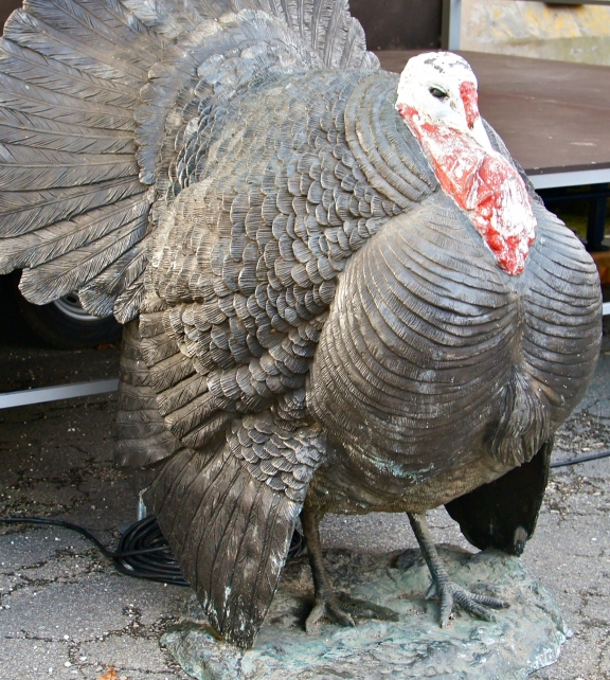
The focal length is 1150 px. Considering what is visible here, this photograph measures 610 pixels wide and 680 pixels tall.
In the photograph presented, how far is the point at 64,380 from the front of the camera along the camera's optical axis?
4.70 m

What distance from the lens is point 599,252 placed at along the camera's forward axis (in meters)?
6.06

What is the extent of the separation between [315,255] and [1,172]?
1.01 meters

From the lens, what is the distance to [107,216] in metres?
2.86

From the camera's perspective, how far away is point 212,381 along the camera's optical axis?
245 cm

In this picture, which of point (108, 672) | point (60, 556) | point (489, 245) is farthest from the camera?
point (60, 556)

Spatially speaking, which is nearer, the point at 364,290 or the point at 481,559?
the point at 364,290

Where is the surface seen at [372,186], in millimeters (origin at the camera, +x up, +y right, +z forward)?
(295, 130, 2213)

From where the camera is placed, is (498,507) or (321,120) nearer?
(321,120)

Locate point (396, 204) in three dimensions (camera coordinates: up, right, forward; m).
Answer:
(0.26, 0.18, 2.20)

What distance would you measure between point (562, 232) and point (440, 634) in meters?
1.03

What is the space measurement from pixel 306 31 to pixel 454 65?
3.58 feet

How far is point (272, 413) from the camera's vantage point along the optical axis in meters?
2.42

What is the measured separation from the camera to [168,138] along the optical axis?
2.81m

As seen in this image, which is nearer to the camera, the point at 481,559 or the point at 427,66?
the point at 427,66

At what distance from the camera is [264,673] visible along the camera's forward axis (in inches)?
102

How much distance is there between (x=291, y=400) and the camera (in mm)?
2350

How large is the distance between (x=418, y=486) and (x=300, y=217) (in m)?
0.62

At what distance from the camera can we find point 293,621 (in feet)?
9.24

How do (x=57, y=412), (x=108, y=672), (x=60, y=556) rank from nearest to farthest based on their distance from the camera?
1. (x=108, y=672)
2. (x=60, y=556)
3. (x=57, y=412)

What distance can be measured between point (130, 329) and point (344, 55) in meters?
1.10

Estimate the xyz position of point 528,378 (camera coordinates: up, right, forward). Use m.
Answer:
(-0.08, 0.44, 2.26)

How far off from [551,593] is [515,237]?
125 centimetres
